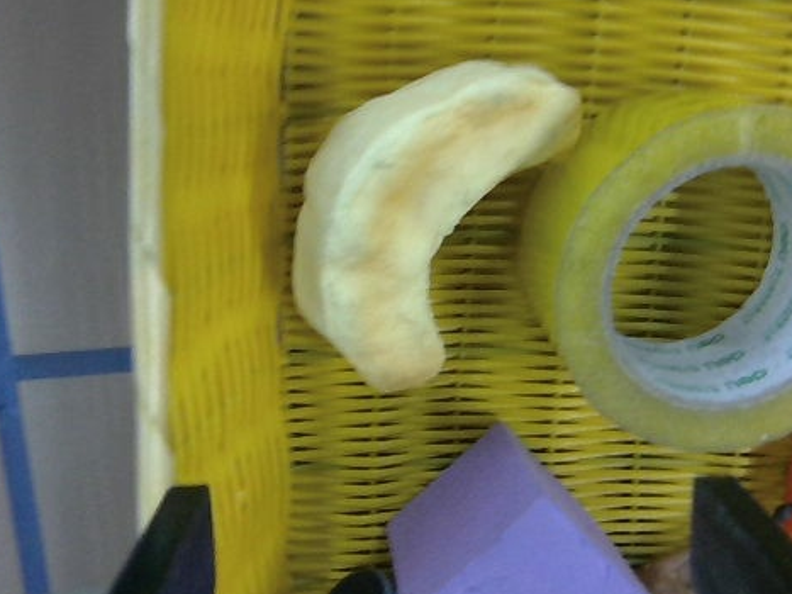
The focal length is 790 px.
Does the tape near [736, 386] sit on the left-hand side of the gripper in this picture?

no

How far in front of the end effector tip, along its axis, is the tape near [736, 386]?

Roughly 9.8 cm.

